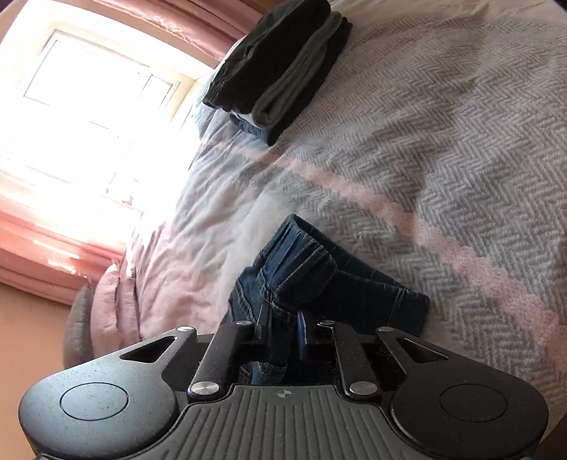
The picture puts the herringbone blanket at [447, 141] at a depth of 8.5 in.
Relative to the camera, the surface at [97, 162] sits at a depth of 76.8 in.
Between the surface at [194, 212] and the surface at [284, 181], the one that lies farther from the camera is the surface at [194, 212].
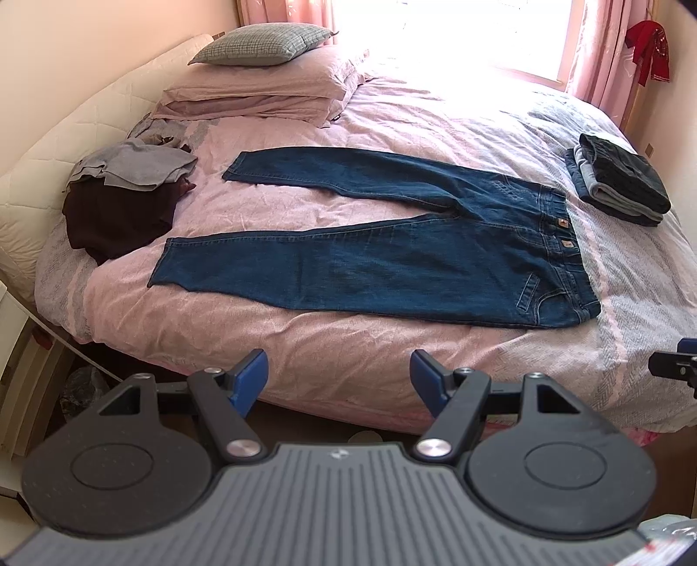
The picture puts the bed at [349, 348] at a depth of 18.3 in.
Relative to the camera, the jeans at [392, 257] sit at a depth of 22.0 in.
Between the surface at [156, 92] and the surface at [444, 61], the one that lies farther from the camera is the surface at [444, 61].
